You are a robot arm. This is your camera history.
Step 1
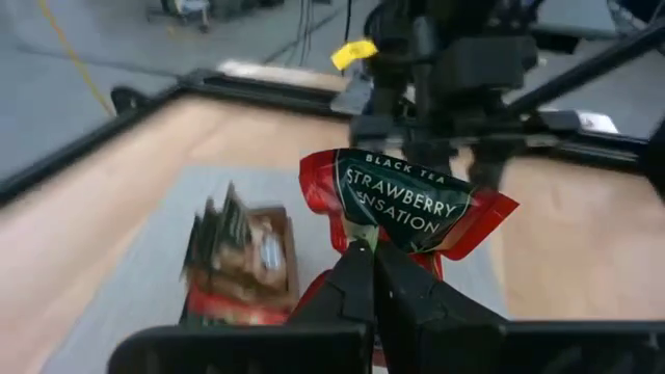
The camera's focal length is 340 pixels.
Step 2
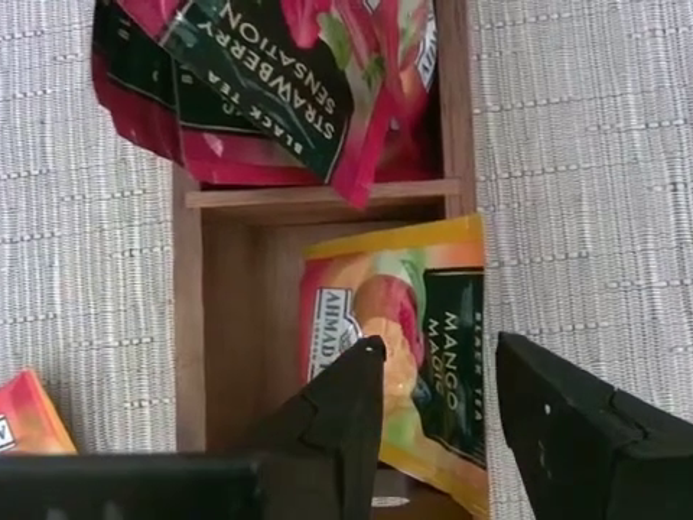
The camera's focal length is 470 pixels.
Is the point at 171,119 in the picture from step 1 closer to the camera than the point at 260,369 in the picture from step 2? Nope
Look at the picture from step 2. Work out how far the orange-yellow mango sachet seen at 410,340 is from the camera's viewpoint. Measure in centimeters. About 11.1 cm
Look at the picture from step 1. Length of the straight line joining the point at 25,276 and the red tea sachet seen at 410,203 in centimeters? About 38.1 cm
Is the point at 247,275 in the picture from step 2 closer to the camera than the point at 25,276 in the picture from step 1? Yep
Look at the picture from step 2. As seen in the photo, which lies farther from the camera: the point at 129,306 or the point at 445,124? The point at 129,306
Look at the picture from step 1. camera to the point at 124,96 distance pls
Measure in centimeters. About 55.5 cm
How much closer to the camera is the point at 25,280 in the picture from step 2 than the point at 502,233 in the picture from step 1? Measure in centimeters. 16.8 cm
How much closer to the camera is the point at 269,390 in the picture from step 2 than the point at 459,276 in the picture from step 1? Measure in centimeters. 15.1 cm
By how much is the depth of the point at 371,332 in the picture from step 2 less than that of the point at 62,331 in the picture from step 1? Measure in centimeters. 15.3 cm
